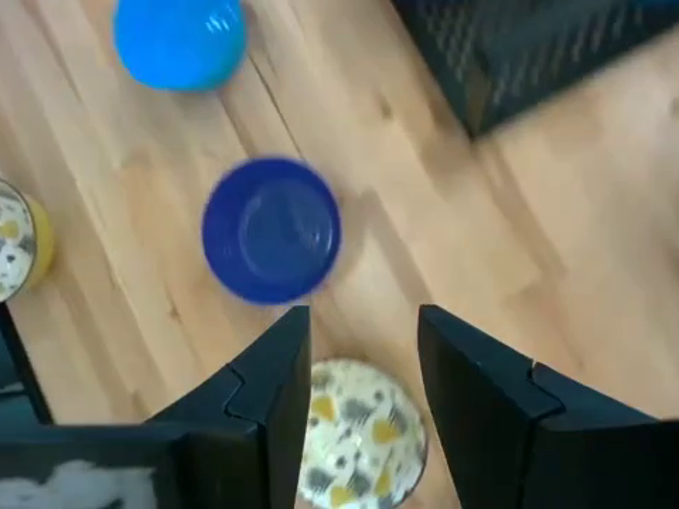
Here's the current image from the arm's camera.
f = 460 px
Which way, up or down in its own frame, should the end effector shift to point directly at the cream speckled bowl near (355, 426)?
Down.

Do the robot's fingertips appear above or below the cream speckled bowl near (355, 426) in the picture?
Above.

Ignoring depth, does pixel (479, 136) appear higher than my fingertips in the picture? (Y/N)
Y.

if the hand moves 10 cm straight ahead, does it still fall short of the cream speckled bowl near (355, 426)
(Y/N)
Y.

